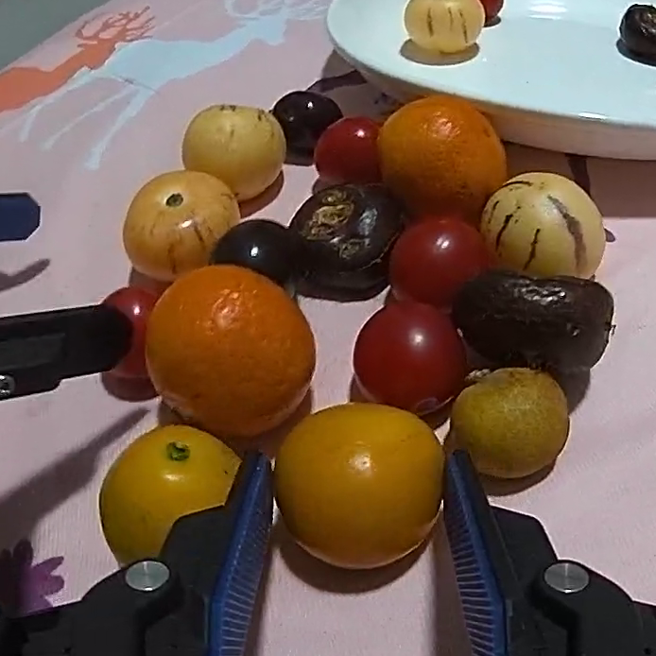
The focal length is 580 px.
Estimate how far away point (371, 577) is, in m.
0.127
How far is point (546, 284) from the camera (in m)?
0.137
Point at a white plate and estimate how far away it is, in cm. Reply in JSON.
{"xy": [552, 79], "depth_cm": 26.1}
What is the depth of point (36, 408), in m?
0.170
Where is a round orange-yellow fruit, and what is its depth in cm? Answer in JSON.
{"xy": [363, 468], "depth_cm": 11.1}
